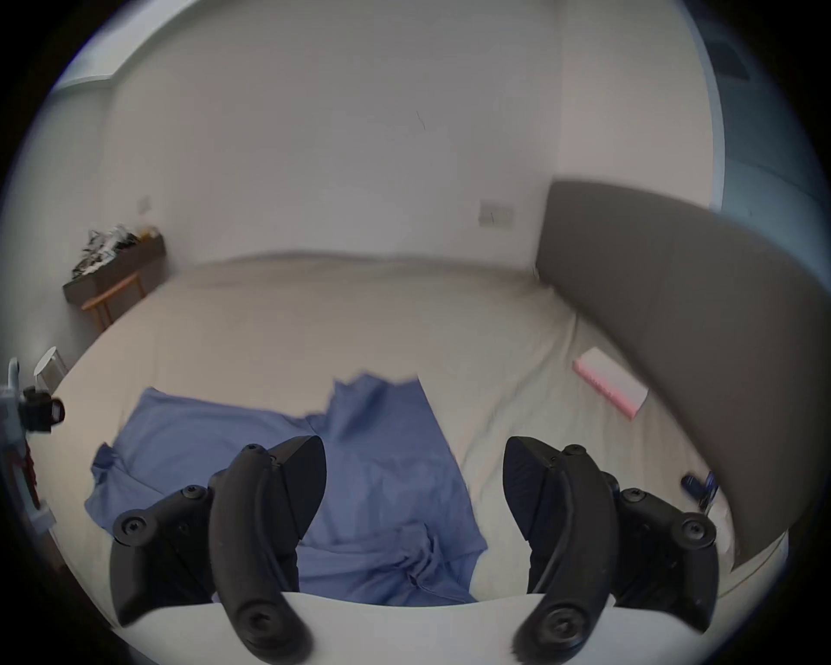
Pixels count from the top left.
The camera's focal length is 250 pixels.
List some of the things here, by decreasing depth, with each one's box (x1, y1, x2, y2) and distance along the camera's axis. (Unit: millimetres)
- white wall socket: [478, 200, 514, 228]; 1053 mm
- pink and white box: [573, 347, 648, 420]; 515 mm

